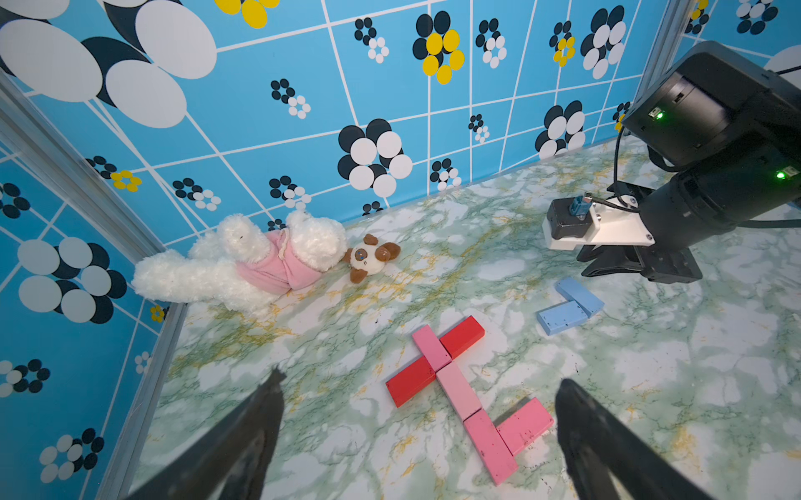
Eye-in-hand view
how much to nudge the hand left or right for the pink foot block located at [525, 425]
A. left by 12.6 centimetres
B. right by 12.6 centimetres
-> B.
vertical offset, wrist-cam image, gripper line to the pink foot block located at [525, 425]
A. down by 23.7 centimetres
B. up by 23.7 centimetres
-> A.
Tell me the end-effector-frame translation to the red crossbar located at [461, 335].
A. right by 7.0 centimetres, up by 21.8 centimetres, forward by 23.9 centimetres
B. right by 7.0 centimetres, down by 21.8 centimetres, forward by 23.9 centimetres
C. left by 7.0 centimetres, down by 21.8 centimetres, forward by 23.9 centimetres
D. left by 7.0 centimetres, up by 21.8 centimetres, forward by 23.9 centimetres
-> B.
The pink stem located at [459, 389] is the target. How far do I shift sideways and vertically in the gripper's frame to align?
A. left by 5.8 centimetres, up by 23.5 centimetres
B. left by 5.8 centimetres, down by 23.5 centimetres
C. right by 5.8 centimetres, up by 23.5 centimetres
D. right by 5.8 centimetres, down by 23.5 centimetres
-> D.
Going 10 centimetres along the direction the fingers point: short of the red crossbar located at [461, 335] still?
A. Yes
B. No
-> A.
